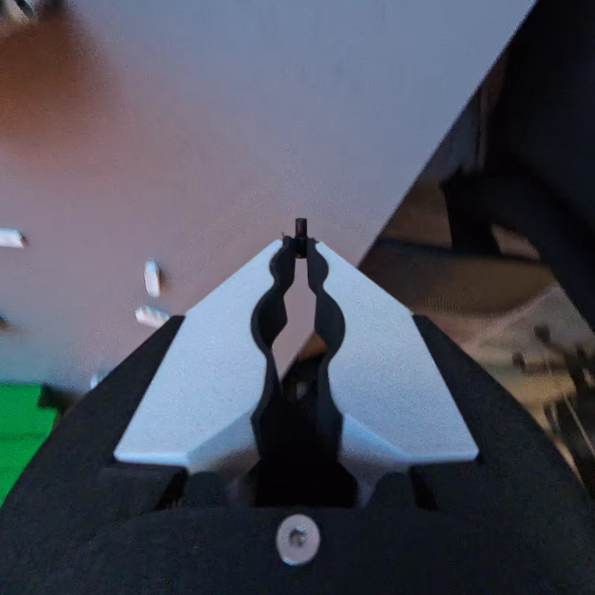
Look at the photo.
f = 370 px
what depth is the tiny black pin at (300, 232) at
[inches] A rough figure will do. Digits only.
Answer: 6
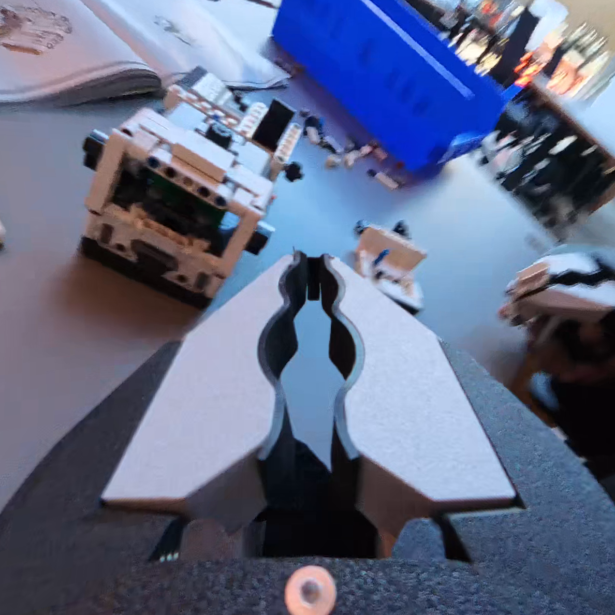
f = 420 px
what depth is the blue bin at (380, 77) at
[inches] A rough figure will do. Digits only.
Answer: 19
